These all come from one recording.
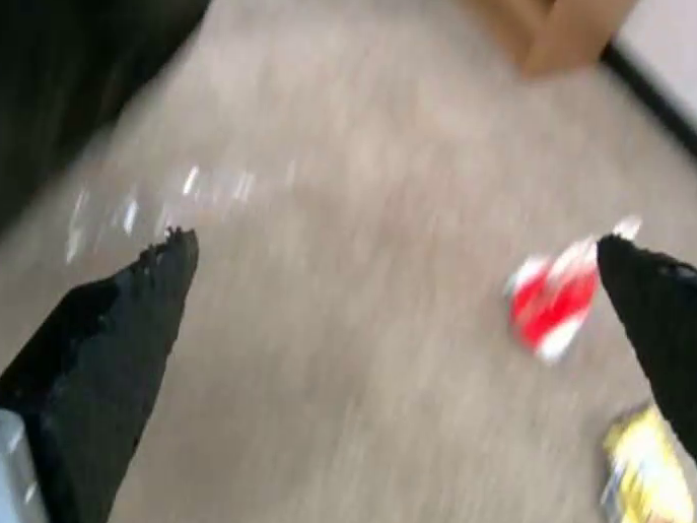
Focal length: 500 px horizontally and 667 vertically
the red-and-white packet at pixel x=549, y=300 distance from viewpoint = 20.0in
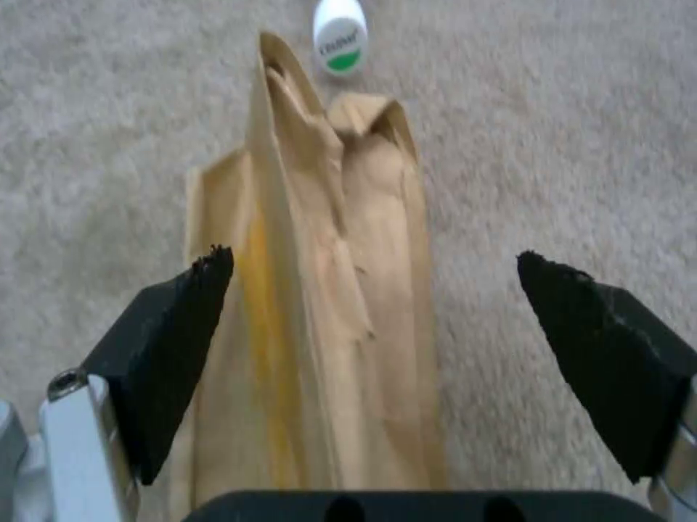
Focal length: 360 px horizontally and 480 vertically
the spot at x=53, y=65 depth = 9.0in
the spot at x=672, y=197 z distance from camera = 8.3in
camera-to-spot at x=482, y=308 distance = 6.8in
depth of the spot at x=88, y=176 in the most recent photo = 7.6in
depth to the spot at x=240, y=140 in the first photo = 20.1in
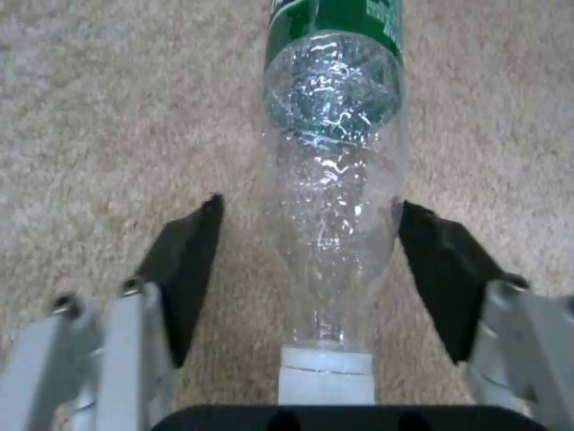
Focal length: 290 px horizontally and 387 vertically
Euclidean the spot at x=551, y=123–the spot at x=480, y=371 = 7.2in
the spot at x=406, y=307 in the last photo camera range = 5.6in
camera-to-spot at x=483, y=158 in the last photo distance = 6.9in
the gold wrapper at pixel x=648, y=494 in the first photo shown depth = 17.3in
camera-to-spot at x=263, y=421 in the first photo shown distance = 14.6in
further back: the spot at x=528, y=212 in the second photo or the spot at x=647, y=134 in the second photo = The spot at x=647, y=134 in the second photo
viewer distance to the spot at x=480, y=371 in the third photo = 3.2in
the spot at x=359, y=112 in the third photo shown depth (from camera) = 4.0in
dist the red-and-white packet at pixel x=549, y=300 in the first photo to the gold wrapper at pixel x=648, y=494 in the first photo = 6.2in
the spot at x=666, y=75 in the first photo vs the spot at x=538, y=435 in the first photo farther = The spot at x=666, y=75 in the first photo
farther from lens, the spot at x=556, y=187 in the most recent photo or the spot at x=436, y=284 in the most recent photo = The spot at x=556, y=187 in the most recent photo
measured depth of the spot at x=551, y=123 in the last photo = 7.6in
